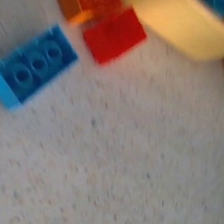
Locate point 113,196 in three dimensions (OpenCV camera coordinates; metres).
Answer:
(0.001, 0.068, 0.293)

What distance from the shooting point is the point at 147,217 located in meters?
0.313

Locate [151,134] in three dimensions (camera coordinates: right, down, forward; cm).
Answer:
(3.4, 2.0, 33.5)

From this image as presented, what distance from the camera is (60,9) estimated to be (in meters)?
0.291

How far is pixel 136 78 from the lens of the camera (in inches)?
13.21

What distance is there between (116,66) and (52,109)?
8.0cm

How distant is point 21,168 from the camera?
24.2cm

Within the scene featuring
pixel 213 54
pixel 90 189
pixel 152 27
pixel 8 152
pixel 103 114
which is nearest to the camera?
pixel 8 152

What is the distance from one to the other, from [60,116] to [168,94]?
0.129 metres

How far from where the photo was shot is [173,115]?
1.181 ft

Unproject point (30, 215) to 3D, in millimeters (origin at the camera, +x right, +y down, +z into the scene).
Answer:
(-56, 71, 240)

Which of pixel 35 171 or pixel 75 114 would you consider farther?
pixel 75 114

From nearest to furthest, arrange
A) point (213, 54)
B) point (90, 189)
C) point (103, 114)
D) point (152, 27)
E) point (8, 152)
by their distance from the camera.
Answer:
point (8, 152)
point (90, 189)
point (103, 114)
point (152, 27)
point (213, 54)

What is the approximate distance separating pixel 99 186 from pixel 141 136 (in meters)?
0.066

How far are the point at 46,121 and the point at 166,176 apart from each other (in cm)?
13.2

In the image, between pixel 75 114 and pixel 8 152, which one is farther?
pixel 75 114

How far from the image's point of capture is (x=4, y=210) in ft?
0.748

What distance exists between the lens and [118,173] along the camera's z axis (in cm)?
30.1

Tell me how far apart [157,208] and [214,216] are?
0.080 metres

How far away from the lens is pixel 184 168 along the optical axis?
35.7 centimetres

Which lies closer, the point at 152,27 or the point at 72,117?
the point at 72,117

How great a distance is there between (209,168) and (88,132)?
15.4 centimetres

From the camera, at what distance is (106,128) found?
301 millimetres
